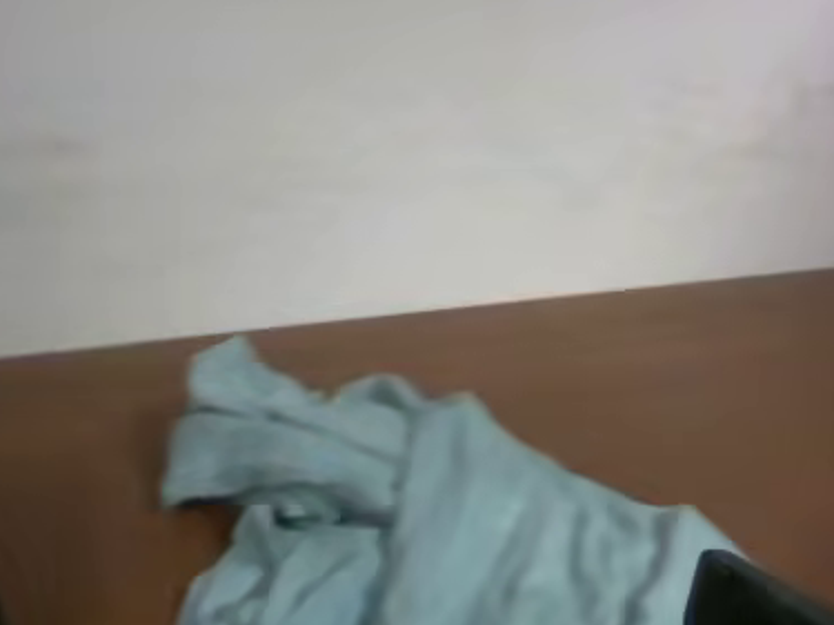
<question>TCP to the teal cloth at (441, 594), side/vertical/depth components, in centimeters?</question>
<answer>4.3 cm to the right, 16.7 cm down, 16.2 cm forward</answer>
